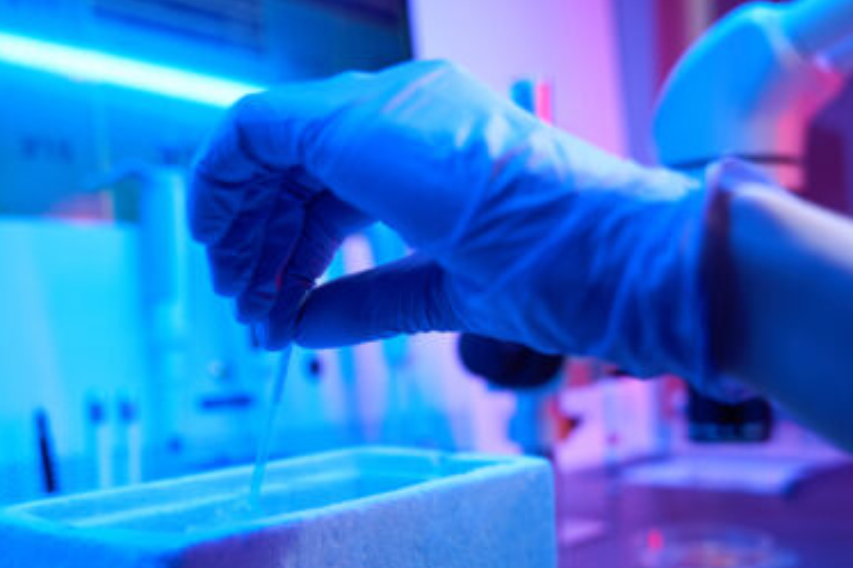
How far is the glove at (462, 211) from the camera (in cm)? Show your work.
Endpoints: (188, 191), (703, 235)
Physical size ≈ 19.0 cm
Apparent size = √((703 − 188)² + (235 − 191)²) = 517 px
Focal length ≈ 970 px
Distance from the camera = focal length × physical size ÷ apparent size = 970 × 19.0 ÷ 517 = 35.6 cm
